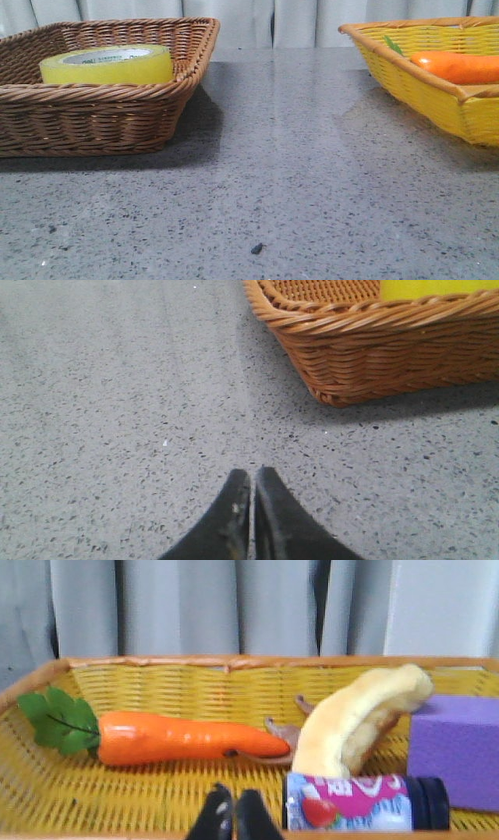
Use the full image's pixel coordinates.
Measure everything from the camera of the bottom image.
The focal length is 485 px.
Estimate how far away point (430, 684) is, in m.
0.318
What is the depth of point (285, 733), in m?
0.373
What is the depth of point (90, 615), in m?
0.618
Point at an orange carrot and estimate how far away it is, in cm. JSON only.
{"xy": [180, 739], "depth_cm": 35.3}
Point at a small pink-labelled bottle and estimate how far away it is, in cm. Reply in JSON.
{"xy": [363, 805], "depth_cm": 24.0}
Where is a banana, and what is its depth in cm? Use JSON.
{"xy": [359, 722], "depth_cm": 32.1}
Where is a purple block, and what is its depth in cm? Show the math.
Pixel: (464, 749)
Endpoints: (456, 807), (467, 695)
Size in pixels = √((467 − 456)² + (807 − 695)²) = 113 px
True size ≈ 7.8 cm
Distance from the camera = focal length × true size / size in pixels = 485 × 7.8 / 113 = 33.5 cm
